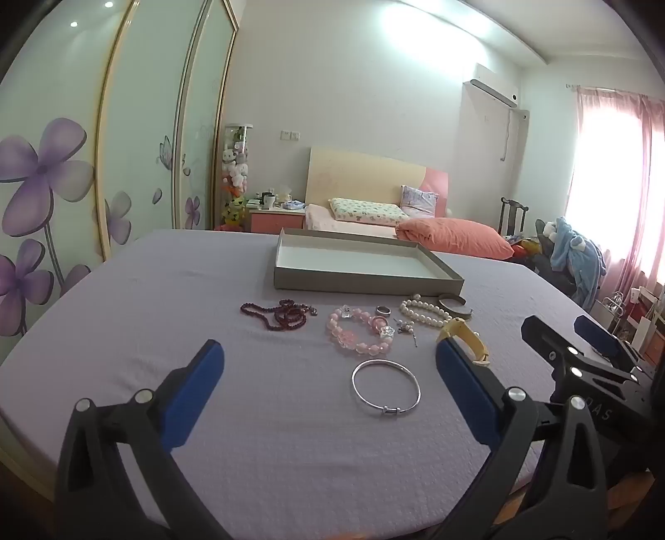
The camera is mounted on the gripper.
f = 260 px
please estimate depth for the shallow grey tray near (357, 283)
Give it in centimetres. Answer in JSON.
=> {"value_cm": 38.0}
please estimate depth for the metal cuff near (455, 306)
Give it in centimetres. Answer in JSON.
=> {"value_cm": 39.4}
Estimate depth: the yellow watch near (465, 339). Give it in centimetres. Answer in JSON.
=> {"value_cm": 28.6}
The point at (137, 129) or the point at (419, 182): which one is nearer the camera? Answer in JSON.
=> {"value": "point at (137, 129)"}
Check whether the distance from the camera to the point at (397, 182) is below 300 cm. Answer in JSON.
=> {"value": true}
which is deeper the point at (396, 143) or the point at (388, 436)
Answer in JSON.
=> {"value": "point at (396, 143)"}
